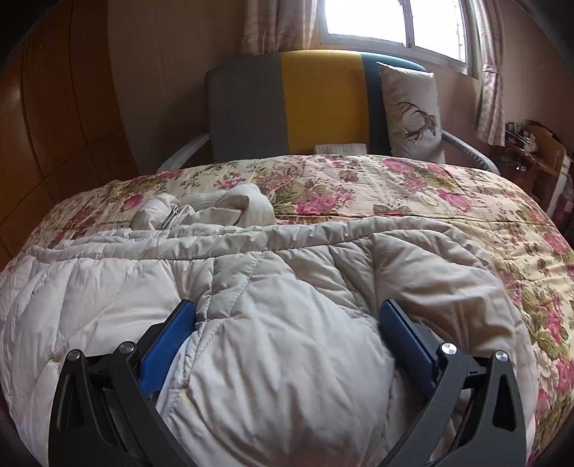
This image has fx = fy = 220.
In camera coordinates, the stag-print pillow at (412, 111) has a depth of 686 mm.
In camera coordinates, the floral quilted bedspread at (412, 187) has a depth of 311 mm.
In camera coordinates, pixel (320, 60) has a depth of 719 mm.
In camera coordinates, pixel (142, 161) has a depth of 1280 mm.
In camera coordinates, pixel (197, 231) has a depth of 162 mm.
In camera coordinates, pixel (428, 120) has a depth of 692 mm.
